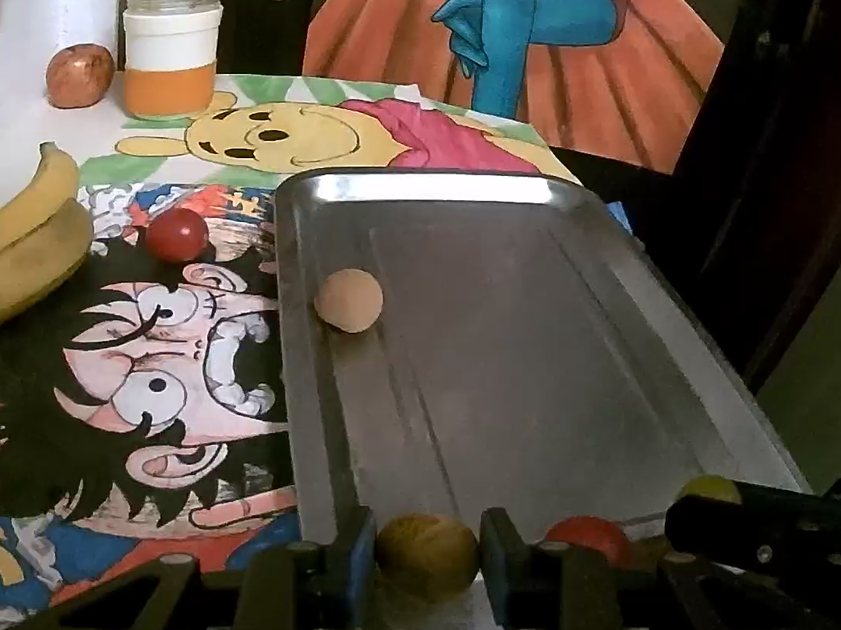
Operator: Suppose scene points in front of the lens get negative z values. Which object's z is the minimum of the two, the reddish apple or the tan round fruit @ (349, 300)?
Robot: The reddish apple
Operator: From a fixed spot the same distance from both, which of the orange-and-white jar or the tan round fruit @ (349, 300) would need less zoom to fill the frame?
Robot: The orange-and-white jar
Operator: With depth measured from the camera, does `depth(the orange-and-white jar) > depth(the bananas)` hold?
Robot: Yes
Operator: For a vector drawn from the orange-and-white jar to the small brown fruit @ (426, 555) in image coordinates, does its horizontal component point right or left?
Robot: Right
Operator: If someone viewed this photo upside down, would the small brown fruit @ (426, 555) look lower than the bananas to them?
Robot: No
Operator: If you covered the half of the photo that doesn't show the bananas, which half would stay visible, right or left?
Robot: Left
